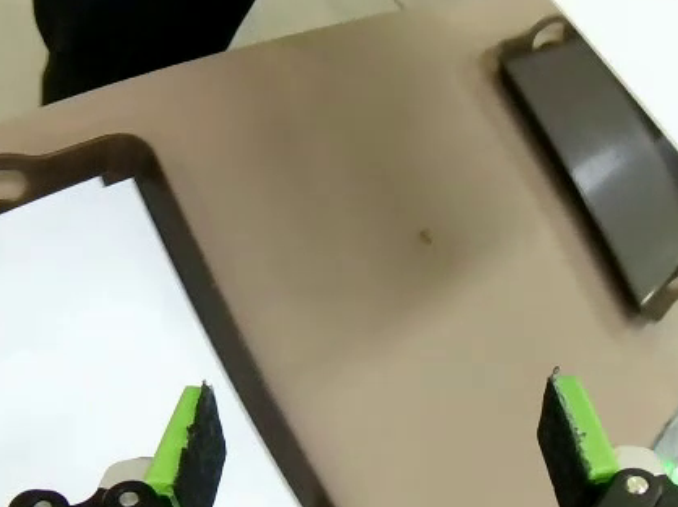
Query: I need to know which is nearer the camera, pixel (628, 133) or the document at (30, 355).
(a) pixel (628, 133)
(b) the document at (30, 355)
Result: (b) the document at (30, 355)
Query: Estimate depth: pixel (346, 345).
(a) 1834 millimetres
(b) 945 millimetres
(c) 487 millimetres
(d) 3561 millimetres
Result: (c) 487 millimetres
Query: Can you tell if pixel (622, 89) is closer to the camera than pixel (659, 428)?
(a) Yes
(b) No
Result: (b) No
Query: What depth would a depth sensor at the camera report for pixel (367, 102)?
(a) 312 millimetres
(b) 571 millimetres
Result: (b) 571 millimetres
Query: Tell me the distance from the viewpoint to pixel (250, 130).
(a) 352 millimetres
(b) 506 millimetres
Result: (b) 506 millimetres
